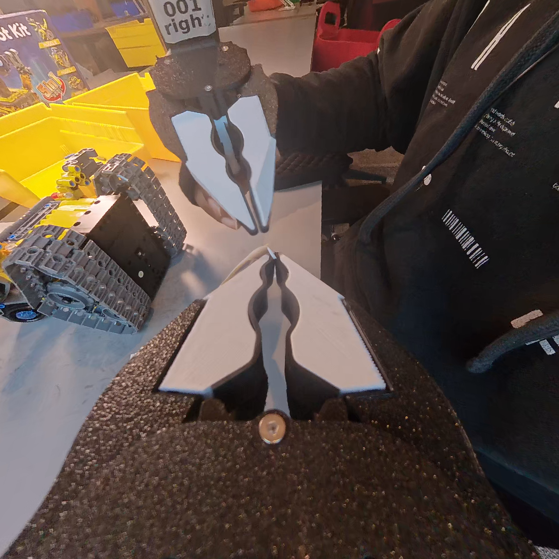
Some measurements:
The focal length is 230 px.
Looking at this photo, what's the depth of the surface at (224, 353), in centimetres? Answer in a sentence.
The surface at (224, 353) is at a depth of 7.4cm.
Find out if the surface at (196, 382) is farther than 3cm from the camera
Yes
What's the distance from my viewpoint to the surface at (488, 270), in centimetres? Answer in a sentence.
From the viewpoint of this photo, the surface at (488, 270) is 14.0cm away.
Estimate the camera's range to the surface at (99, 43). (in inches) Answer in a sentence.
In this image, the depth of the surface at (99, 43) is roughly 30.7in.
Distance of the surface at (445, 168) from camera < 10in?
Yes
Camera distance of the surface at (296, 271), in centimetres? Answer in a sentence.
The surface at (296, 271) sits 11.6cm from the camera.
